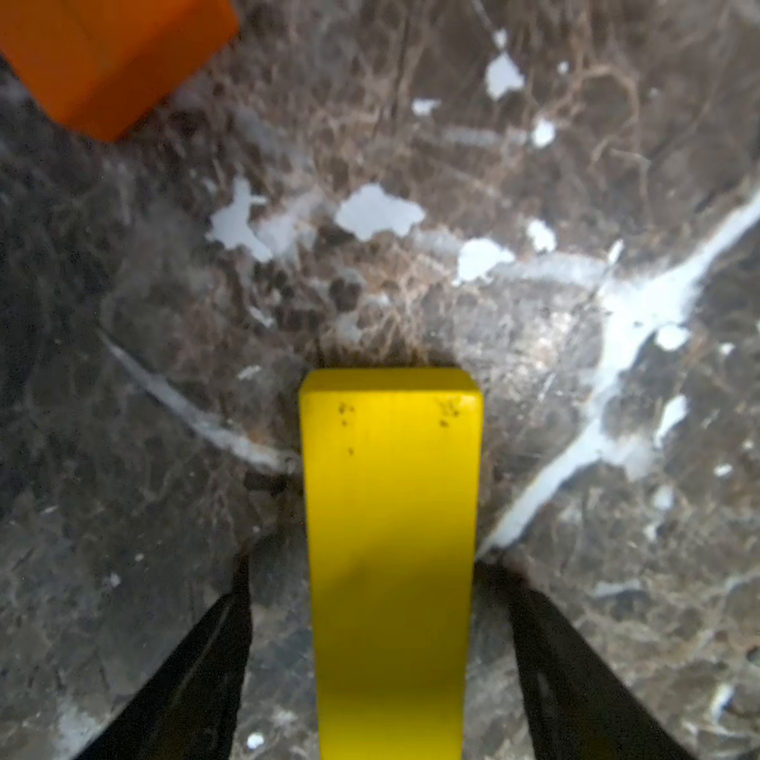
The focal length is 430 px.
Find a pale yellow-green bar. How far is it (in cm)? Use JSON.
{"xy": [391, 425], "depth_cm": 7.0}
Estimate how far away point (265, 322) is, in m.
0.080
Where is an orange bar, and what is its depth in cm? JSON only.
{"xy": [100, 56], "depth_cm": 5.7}
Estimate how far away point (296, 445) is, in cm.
8.6
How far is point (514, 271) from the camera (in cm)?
7.7
